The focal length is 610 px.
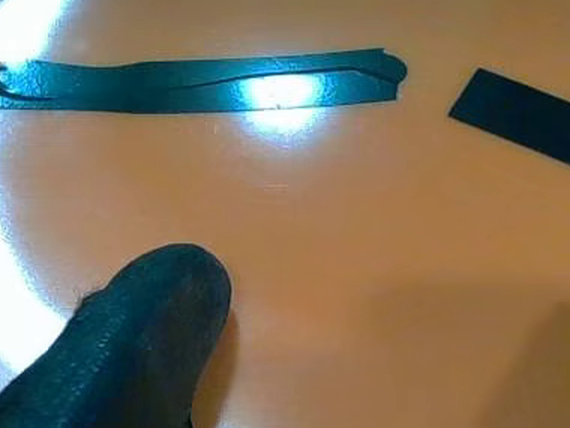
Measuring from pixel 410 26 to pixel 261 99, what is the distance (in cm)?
4.4

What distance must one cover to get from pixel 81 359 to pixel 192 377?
25 millimetres

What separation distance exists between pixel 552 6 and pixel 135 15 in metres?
0.109

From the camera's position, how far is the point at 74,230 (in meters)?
0.125

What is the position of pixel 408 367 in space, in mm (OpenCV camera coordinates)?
(21, 25, 99)

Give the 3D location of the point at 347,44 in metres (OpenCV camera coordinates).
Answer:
(0.016, -0.042, 0.152)

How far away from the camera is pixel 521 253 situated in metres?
0.110

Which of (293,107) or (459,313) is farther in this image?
(293,107)

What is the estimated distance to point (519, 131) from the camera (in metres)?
0.128

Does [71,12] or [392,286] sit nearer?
[392,286]

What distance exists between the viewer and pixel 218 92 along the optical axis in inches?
5.78

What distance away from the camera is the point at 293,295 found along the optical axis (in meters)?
0.111

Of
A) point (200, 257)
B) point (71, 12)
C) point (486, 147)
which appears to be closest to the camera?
point (200, 257)

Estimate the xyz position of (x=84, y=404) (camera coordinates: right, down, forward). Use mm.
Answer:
(-20, 19, 64)

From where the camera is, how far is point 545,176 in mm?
120

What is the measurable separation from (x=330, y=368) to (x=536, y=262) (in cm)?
4.3

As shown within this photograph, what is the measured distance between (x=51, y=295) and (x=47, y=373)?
49 millimetres

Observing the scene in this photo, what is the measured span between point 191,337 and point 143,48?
9.3 centimetres

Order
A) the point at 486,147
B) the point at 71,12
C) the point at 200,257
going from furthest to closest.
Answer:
the point at 71,12, the point at 486,147, the point at 200,257

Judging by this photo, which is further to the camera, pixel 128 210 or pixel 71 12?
pixel 71 12

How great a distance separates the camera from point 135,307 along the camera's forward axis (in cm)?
7.8

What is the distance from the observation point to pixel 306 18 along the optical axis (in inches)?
6.29

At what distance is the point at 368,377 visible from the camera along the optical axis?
0.099 m
